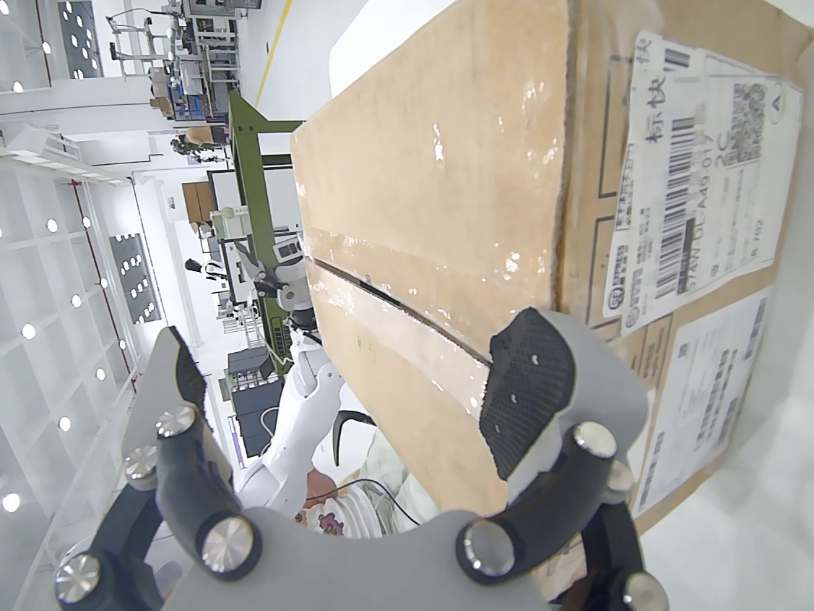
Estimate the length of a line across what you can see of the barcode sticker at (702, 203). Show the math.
True size: about 7.6 cm
Opposite edges: (690, 300), (721, 56)
Size in the image = sqrt((721 - 690)^2 + (300 - 56)^2) = 246 px
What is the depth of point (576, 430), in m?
0.071
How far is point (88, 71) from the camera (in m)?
4.982
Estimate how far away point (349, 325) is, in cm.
28.4
